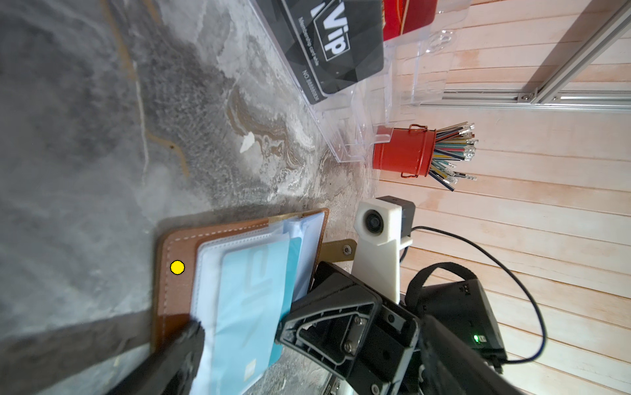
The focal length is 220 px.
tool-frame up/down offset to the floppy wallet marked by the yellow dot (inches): up 1.2
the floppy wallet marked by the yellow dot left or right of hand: left
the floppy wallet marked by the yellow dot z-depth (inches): 3.3
